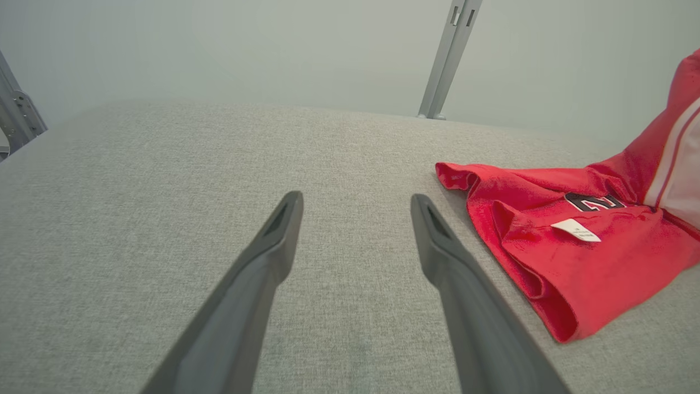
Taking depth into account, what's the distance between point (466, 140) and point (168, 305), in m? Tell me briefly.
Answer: Straight-line distance, point (466, 140) to point (168, 305): 0.361 metres.
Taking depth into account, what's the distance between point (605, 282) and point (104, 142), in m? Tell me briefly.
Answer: Straight-line distance, point (605, 282) to point (104, 142): 0.456 metres.
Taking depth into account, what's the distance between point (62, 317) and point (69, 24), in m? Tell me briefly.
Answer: Straight-line distance, point (62, 317) to point (69, 24): 0.659 metres.
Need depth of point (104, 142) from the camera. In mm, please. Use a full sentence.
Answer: The camera sees point (104, 142) at a depth of 259 millimetres.
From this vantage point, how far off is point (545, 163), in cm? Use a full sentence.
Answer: The range from the camera to point (545, 163) is 33.4 centimetres.
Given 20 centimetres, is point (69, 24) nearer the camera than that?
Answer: no
